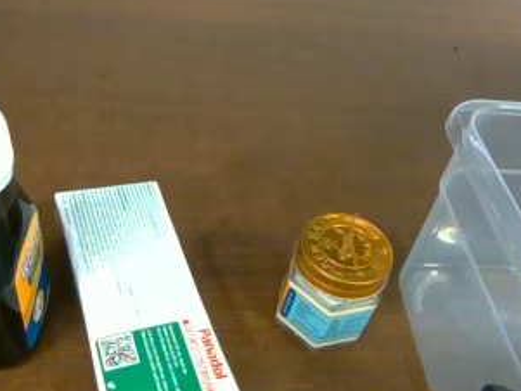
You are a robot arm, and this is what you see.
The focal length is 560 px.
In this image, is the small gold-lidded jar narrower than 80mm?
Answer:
yes
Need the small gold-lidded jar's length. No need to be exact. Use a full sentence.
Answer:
The longest side of the small gold-lidded jar is approximately 61mm.
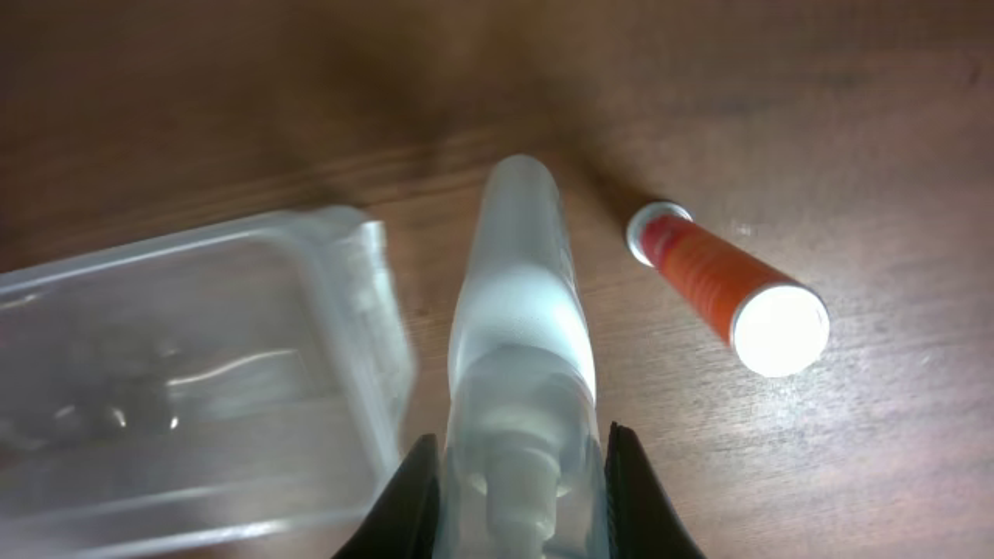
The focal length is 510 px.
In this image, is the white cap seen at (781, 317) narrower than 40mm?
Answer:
yes
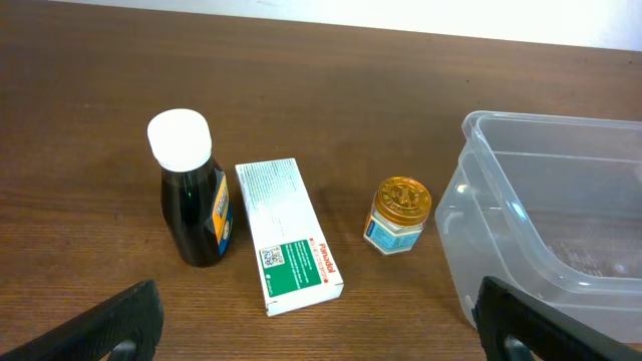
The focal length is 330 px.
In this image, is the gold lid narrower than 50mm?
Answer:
yes
